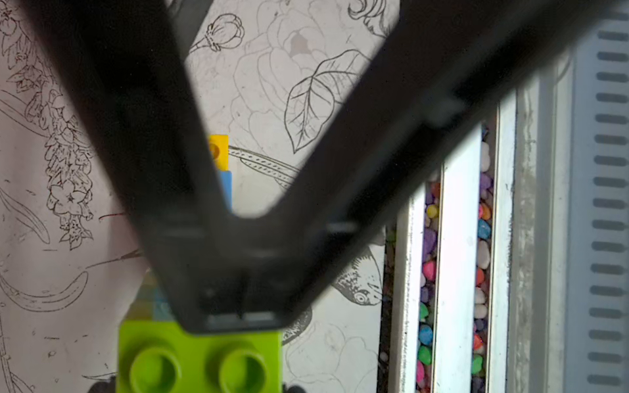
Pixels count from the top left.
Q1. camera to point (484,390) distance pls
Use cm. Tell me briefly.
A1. From the viewpoint of this photo, point (484,390) is 28 cm away.

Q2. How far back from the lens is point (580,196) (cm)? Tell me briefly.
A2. In this image, the depth of point (580,196) is roughly 29 cm.

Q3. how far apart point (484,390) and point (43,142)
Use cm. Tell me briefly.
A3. The 3D distance between point (484,390) and point (43,142) comes to 27 cm.

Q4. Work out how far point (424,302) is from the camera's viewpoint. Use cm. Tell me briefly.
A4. Along the camera's viewing axis, point (424,302) is 27 cm out.

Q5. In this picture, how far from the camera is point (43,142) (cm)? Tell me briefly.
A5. The estimated depth of point (43,142) from the camera is 21 cm.

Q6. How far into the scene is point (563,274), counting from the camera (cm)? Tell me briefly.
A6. Relative to the camera, point (563,274) sits at a depth of 29 cm.

